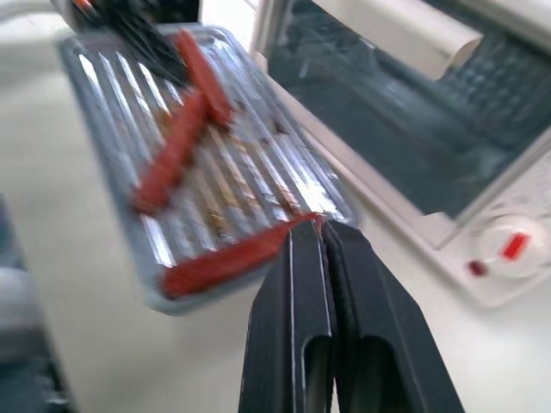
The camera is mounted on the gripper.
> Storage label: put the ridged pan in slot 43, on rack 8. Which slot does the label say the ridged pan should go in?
The label says it should go in slot 43.
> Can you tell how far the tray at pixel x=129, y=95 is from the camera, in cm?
23.5 cm.
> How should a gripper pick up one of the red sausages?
Grip it gently around the middle so that it isn't squashed or torn.
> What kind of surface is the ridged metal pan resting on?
A smooth, pale tabletop or counter.
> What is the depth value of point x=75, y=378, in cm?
18.7 cm.
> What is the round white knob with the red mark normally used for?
It is turned to change a setting on the appliance.
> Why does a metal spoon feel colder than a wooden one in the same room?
Metal conducts heat away from your hand faster than wood does.
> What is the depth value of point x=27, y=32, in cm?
38.6 cm.
